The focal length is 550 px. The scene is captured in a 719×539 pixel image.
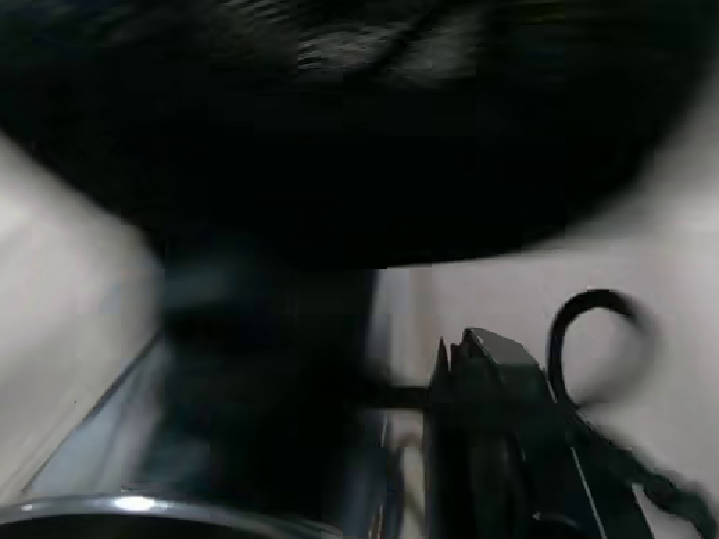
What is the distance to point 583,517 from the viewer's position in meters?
0.06

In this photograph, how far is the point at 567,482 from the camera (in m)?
0.06

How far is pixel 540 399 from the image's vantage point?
0.08 metres

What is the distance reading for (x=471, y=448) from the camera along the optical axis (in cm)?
7.3

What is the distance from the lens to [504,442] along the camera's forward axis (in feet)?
0.23

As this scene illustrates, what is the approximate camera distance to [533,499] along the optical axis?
0.06 metres
